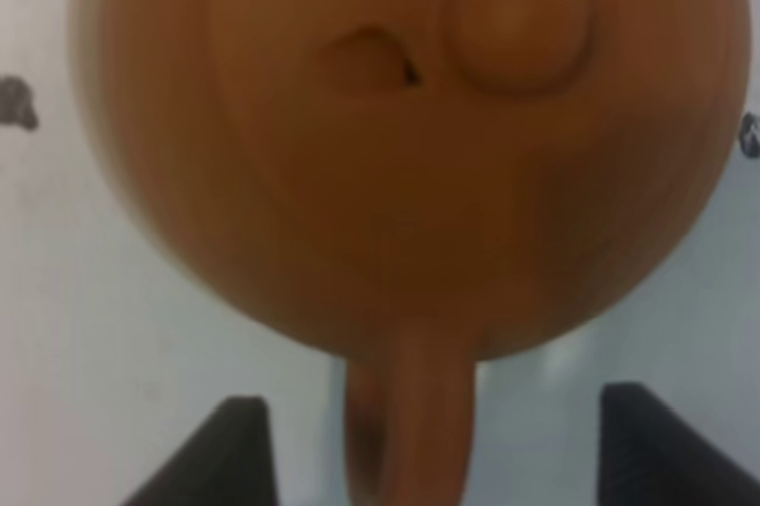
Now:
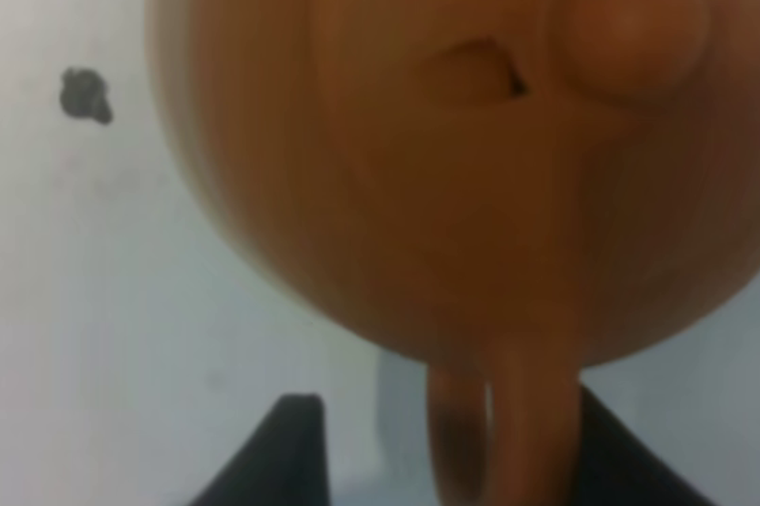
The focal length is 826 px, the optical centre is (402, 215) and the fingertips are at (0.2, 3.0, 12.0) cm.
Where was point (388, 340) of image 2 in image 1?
[306, 336]
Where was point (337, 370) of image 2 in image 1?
[281, 372]
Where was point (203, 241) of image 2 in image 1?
[132, 247]
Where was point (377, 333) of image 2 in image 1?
[293, 330]
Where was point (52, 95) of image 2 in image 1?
out of view
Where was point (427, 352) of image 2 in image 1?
[342, 347]
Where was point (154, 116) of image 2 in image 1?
[81, 122]
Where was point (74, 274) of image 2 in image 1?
[1, 281]
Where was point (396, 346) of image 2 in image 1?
[315, 342]
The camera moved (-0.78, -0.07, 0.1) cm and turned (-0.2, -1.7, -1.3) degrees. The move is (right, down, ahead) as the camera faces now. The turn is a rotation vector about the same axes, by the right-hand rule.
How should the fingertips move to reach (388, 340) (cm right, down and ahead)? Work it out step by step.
Match in image 1: (306, 336)
Lens distortion: small
Corrected for the turn = (306, 336) rotated by (0.2, 1.7, 1.3) degrees = (328, 331)
Parallax in x = 328 - 388 = -60 px
Pixels from centre = 328 - 402 = -74 px
Depth = (focal length × move right - pixels from centre × move ahead) / parallax = (826 × (-0.78) - (-74) × 0.1) / (-60) = (-644.28 - (-7.4)) / (-60) = -636.88 / (-60) = 10.6 cm
Right of the camera = (x - centre x) × depth / focal length = (388 - 402) × 10.6 / 826 = -0.2 cm
Down from the camera = (y - centre y) × depth / focal length = (340 - 215) × 10.6 / 826 = 1.6 cm
Offset = (right, down, depth) - fingertips = (-0.2, 1.6, 10.6) - (0.2, 3.0, 12.0) = (-0.4, -1.4, -1.4) cm
If I closed now, would that point be between the fingertips? no
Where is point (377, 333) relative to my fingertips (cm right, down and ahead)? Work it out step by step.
Match in image 1: (293, 330)
Lens distortion: small
Corrected for the turn = (293, 330) rotated by (0.2, 1.7, 1.3) degrees = (315, 324)
Parallax in x = 315 - 377 = -62 px
Pixels from centre = 315 - 402 = -87 px
Depth = (focal length × move right - pixels from centre × move ahead) / parallax = (826 × (-0.78) - (-87) × 0.1) / (-62) = (-644.28 - (-8.7)) / (-62) = -635.58 / (-62) = 10.3 cm
Right of the camera = (x - centre x) × depth / focal length = (377 - 402) × 10.3 / 826 = -0.3 cm
Down from the camera = (y - centre y) × depth / focal length = (333 - 215) × 10.3 / 826 = 1.5 cm
Offset = (right, down, depth) - fingertips = (-0.3, 1.5, 10.3) - (0.2, 3.0, 12.0) = (-0.5, -1.5, -1.7) cm
If I closed now, would that point be between the fingertips? no
